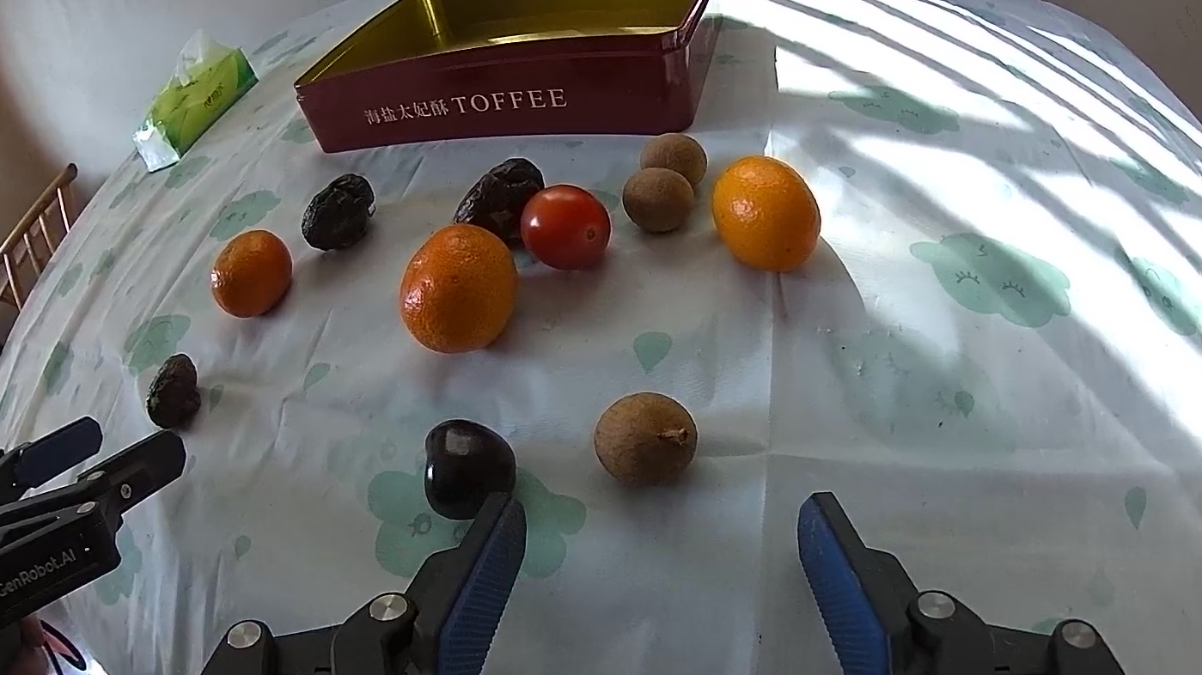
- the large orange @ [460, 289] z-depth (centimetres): 14
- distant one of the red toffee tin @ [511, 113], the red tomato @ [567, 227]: red toffee tin
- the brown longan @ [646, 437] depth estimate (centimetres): 13
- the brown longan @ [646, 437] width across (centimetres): 3
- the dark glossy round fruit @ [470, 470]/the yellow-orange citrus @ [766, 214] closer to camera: dark glossy round fruit
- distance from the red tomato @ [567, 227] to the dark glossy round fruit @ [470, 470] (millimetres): 84
